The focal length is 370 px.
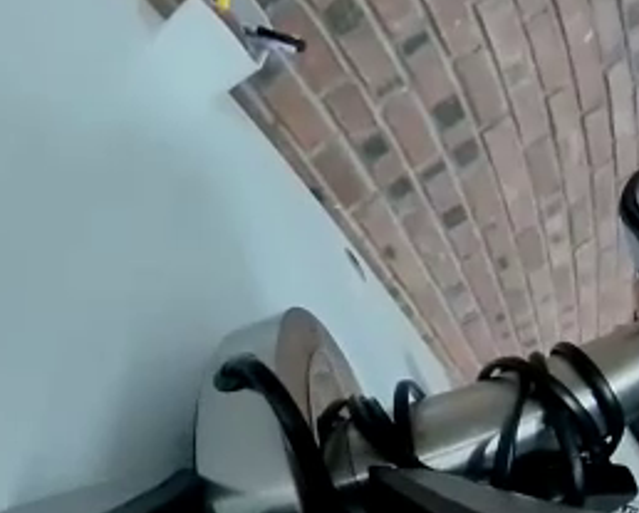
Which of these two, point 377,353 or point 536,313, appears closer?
point 377,353

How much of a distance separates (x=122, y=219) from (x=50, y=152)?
4.4cm

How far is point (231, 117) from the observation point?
0.41m

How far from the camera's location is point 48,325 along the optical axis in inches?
3.94

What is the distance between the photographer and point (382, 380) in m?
0.38

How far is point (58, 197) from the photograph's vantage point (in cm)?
13.0

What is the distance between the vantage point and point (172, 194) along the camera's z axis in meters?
0.21

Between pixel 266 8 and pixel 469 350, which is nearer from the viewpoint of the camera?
pixel 266 8

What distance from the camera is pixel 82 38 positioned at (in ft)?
0.67

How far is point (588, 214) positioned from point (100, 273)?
83.5cm

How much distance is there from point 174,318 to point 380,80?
1.432 feet

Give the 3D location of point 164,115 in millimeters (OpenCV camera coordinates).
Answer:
(-112, -106, 255)

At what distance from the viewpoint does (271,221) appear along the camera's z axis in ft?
1.09

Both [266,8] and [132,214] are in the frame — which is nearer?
[132,214]

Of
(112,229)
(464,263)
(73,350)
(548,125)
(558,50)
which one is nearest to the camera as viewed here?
(73,350)

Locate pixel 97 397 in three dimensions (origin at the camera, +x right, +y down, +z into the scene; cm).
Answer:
(-7.1, 4.5, 10.3)

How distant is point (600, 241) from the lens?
0.73 metres

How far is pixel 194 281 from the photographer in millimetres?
186

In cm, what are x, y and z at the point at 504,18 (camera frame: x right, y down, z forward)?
(24.8, -31.7, 43.8)

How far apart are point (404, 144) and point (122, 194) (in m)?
0.45

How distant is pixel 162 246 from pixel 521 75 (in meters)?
0.55

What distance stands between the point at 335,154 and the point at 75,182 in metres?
0.43

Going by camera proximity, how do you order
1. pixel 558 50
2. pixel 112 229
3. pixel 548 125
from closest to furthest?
pixel 112 229 < pixel 558 50 < pixel 548 125
